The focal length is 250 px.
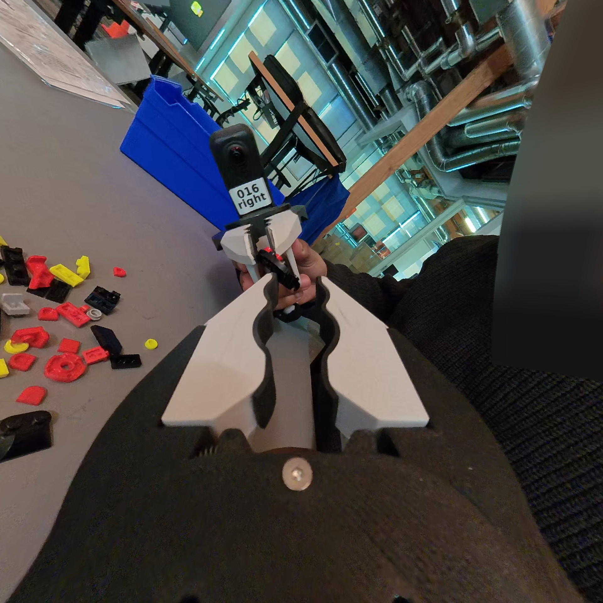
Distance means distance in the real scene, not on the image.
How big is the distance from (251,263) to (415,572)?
0.144 metres

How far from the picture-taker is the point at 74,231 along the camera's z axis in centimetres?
20.0

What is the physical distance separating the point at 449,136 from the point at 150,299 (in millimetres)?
4304

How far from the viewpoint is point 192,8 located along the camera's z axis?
404.4cm

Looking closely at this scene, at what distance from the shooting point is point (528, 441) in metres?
0.167

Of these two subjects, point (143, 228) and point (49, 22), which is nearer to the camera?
point (143, 228)

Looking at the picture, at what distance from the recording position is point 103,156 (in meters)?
0.305

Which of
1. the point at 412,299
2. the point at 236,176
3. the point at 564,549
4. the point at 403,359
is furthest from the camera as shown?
the point at 412,299

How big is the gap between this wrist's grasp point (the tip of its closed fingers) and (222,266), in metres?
0.235

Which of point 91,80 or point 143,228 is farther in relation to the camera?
point 91,80

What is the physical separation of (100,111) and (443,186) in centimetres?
454.6

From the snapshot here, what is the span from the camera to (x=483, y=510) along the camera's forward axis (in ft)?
0.159

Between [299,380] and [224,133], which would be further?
[299,380]

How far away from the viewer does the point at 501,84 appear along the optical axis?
2458mm

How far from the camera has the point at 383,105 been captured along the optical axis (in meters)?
4.697

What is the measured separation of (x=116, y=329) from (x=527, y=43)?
10.208ft

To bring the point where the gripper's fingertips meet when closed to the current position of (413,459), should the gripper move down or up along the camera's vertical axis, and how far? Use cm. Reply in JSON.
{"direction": "down", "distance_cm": 4.9}

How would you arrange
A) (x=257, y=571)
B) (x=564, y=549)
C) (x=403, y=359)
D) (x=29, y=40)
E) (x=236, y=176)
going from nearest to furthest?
(x=257, y=571)
(x=403, y=359)
(x=564, y=549)
(x=236, y=176)
(x=29, y=40)

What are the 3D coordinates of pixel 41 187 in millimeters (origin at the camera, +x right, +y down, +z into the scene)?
(-209, -92, 204)

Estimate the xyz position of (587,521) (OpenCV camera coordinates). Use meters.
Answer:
(0.154, 0.119, 0.137)

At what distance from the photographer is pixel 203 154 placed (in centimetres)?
35.9

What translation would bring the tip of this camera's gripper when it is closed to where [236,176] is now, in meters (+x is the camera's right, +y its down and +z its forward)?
(-0.068, -0.116, 0.111)

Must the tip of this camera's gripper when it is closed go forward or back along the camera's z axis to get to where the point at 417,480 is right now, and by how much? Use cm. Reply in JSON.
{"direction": "back", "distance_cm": 10.3}

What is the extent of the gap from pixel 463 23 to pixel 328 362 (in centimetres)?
335.6

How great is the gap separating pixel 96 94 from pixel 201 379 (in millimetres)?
568

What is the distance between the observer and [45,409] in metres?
0.120

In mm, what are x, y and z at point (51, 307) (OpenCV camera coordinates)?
(-150, 4, 151)
